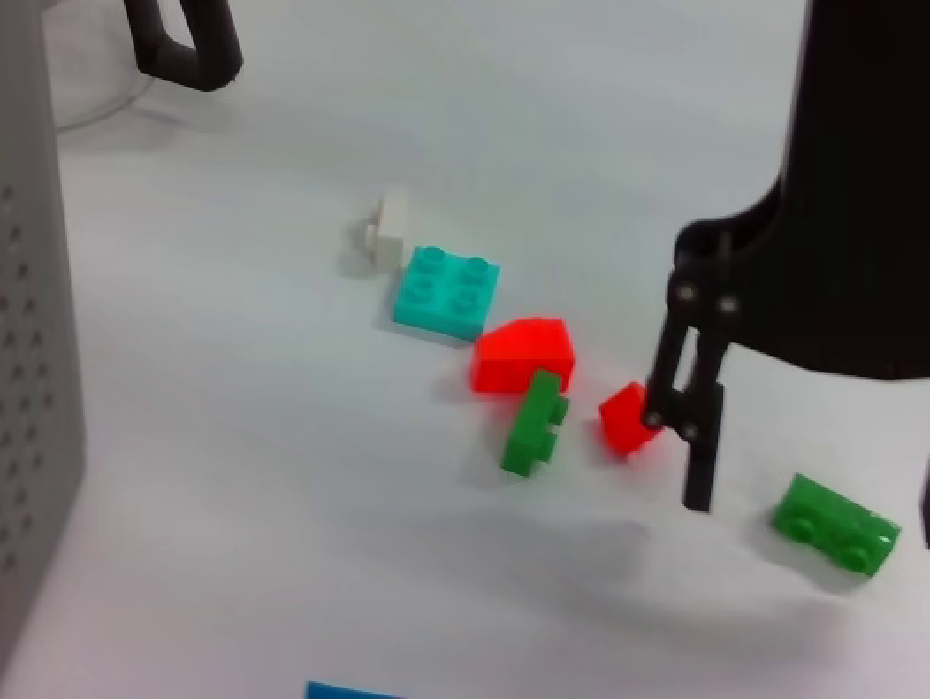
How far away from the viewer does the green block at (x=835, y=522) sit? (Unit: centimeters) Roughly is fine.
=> 31 cm or so.
